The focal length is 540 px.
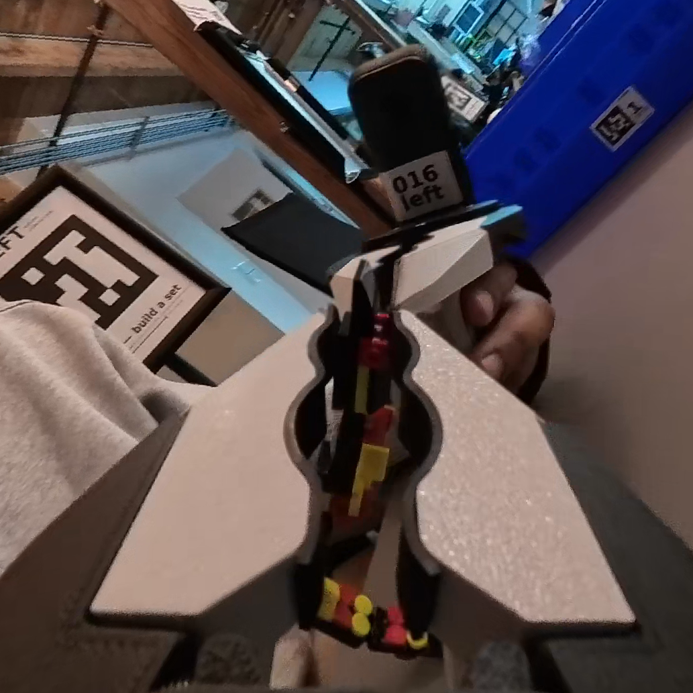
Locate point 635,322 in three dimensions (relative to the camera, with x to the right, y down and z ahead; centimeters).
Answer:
(14.0, -1.1, 25.5)

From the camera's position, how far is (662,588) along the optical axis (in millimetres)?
65

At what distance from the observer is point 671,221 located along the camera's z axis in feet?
0.99

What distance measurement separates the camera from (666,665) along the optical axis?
0.06 metres

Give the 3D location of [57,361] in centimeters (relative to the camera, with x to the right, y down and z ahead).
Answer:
(-21.3, 1.2, 41.1)

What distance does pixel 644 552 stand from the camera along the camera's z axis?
0.07 m

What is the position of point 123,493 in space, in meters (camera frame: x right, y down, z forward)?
(-0.033, 0.022, 0.080)

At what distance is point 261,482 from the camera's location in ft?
0.27

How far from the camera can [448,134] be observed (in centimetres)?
27.4

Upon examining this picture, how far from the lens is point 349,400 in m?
0.14

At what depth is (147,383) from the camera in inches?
17.81

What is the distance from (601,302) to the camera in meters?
0.30
